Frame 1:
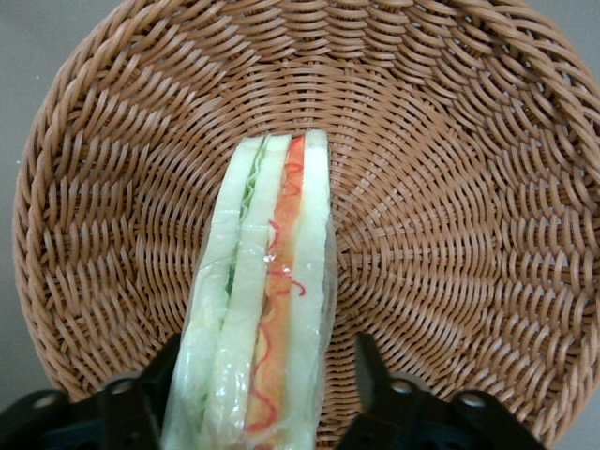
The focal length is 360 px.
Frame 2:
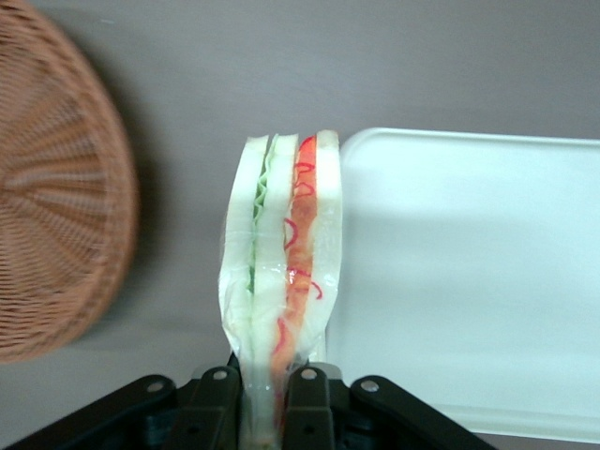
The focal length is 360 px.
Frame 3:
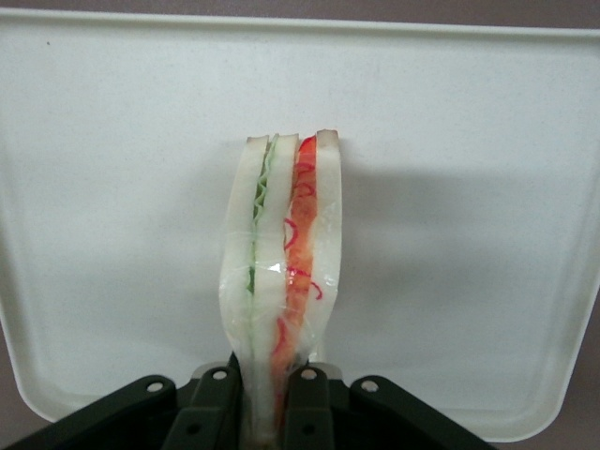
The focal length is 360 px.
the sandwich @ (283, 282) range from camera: 5.0 inches
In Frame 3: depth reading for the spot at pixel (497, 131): 8.0 inches
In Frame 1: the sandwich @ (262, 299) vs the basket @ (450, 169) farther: The basket
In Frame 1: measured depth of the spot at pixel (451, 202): 7.9 inches
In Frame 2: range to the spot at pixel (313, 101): 11.4 inches
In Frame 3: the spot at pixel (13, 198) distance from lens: 8.7 inches
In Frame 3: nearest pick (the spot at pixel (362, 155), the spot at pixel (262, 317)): The spot at pixel (262, 317)
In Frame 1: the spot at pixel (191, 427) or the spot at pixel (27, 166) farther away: The spot at pixel (27, 166)
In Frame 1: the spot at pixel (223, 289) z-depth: 5.3 inches
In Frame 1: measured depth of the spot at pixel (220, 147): 8.0 inches
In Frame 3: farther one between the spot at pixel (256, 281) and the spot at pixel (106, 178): The spot at pixel (106, 178)
